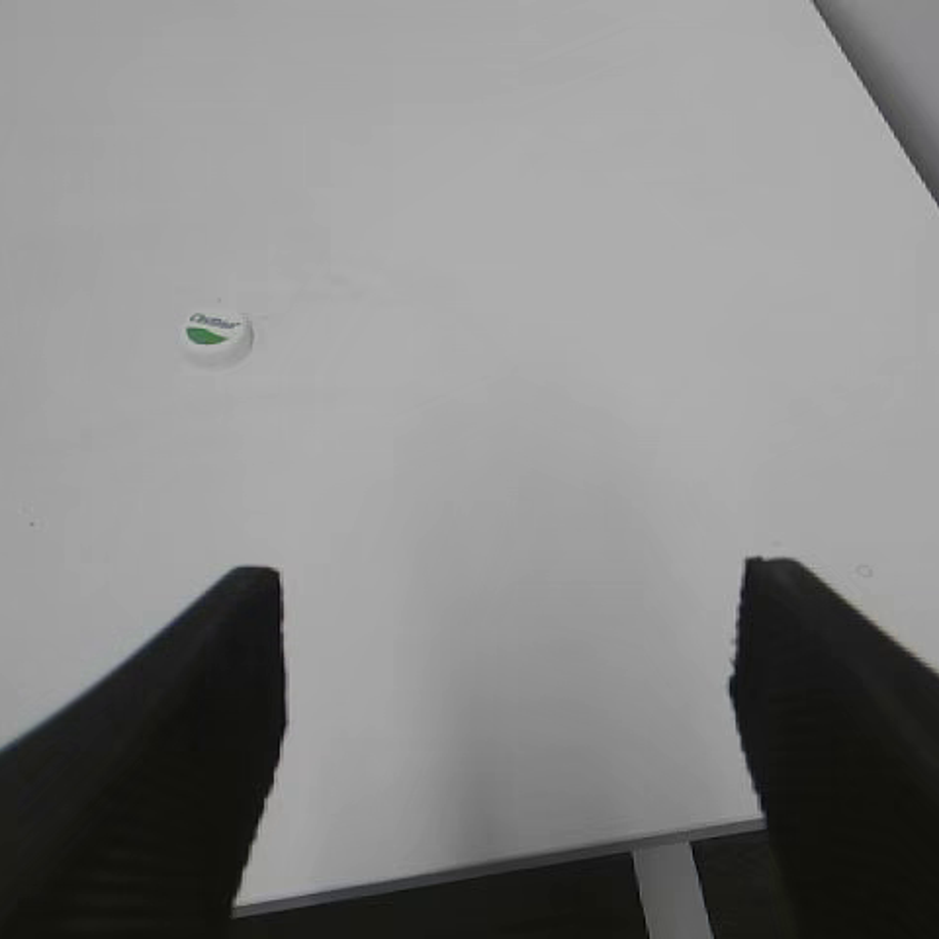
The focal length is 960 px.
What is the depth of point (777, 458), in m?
0.413
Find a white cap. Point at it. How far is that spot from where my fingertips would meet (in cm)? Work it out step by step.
Where the fingertips would meet: at (513, 635), depth ≈ 12.1 cm
White cap: at (216, 333), depth ≈ 44.3 cm
Ahead = object depth − fingertip depth = 44.3 − 12.1 = 32.2 cm
Right of the fingertips ≈ -14.0 cm
Down from the fingertips ≈ -7.2 cm
Straight-line distance = √(ahead² + right² + down²) = √(32.2² + (-14.0)² + (-7.2)²) = 35.8 cm
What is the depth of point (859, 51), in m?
0.652
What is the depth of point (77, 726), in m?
0.083
